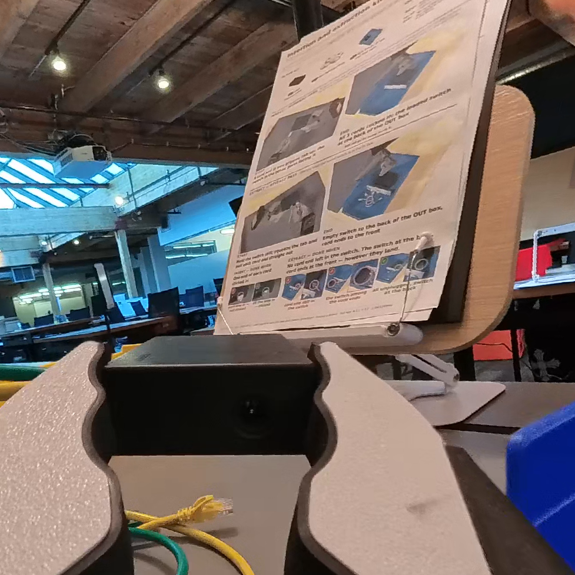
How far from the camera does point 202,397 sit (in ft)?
0.372

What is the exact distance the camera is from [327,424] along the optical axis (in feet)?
0.314

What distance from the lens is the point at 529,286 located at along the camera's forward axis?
1.546m

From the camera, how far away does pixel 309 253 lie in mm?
541
